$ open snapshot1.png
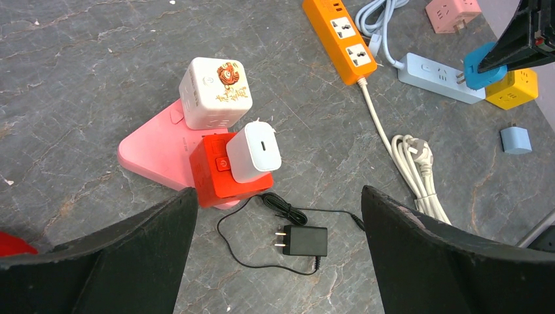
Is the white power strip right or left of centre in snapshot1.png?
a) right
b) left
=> a) right
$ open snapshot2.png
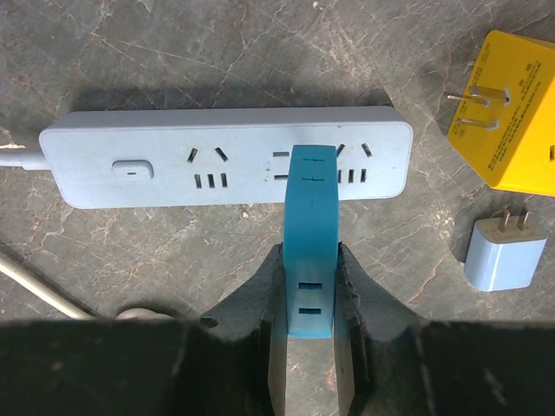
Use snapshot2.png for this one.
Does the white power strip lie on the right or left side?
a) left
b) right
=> a) left
